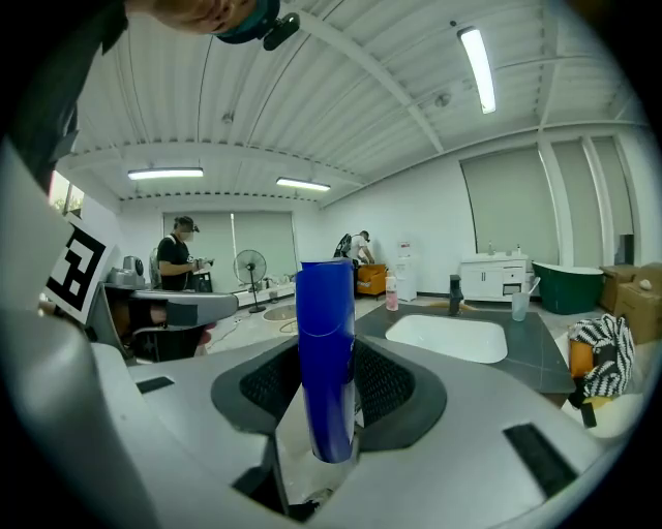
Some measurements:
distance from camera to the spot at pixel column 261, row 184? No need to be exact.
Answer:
Depth: 3.1 m.
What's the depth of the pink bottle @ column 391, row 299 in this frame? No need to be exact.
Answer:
0.8 m or so.
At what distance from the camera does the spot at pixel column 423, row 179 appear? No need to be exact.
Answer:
Depth: 2.6 m.
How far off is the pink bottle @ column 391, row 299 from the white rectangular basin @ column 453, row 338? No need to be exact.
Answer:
It comes to 0.4 m.
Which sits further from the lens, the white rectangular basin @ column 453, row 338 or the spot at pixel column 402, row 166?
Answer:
The spot at pixel column 402, row 166 is the more distant one.
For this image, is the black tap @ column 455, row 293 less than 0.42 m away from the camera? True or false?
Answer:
false
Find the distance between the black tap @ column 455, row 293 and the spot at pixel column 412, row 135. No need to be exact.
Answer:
Approximately 2.7 m.
